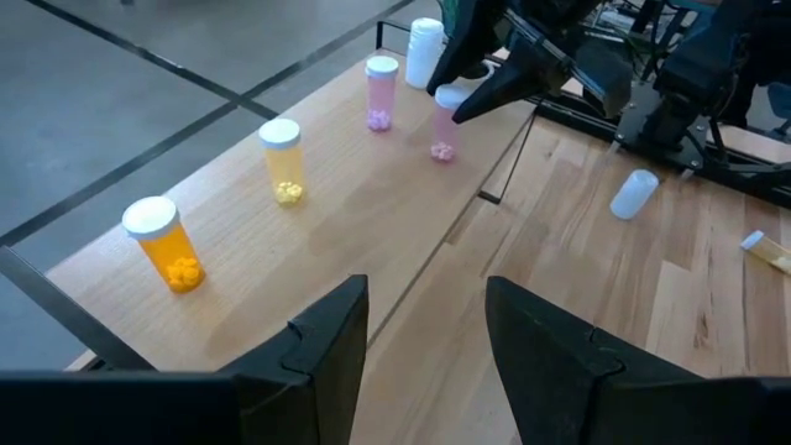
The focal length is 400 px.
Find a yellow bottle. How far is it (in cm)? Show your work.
Pixel: (282, 162)
Edges: (275, 118), (297, 201)
Size in pixels = √((297 - 275)² + (201 - 118)²) = 86 px
Actual size ≈ 6.2 cm
Depth = focal length × actual size / size in pixels = 400 × 6.2 / 86 = 28.8 cm
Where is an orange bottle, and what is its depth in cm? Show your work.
Pixel: (164, 242)
Edges: (148, 257), (184, 230)
Size in pixels = √((184 - 148)² + (257 - 230)²) = 45 px
Actual size ≈ 2.4 cm
Depth = focal length × actual size / size in pixels = 400 × 2.4 / 45 = 21.3 cm
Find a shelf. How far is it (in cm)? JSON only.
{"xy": [360, 199], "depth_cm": 30.8}
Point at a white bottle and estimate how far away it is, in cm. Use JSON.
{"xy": [427, 51], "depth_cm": 39.5}
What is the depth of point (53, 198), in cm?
151.5
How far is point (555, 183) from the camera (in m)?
0.560
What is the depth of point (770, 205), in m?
0.560
